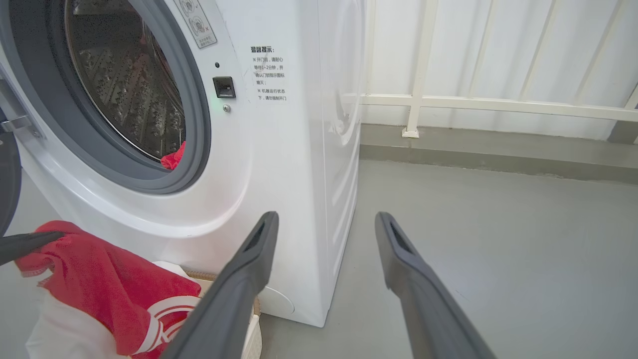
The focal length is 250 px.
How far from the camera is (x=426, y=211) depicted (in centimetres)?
72.3

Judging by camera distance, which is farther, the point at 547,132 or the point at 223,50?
the point at 547,132

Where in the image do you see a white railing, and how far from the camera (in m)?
(499, 104), 0.856 m

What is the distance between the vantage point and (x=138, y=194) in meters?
0.397

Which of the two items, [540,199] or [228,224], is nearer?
[228,224]

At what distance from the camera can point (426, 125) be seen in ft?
3.518

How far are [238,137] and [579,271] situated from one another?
2.542ft

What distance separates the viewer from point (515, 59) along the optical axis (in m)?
0.825

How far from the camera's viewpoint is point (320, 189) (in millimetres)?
295

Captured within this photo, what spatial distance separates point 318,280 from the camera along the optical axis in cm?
36.2

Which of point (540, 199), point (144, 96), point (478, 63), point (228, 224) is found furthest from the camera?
point (478, 63)

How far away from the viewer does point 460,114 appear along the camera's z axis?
101.3cm

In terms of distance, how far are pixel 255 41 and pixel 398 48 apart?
2.751ft

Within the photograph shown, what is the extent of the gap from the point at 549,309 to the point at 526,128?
2.650 ft

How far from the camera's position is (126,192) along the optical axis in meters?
0.404

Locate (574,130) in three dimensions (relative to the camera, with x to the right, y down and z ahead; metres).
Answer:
(1.050, -0.195, 0.937)

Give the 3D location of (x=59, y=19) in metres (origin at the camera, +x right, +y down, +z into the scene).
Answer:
(-0.378, -0.232, 0.326)

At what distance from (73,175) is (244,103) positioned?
0.401m
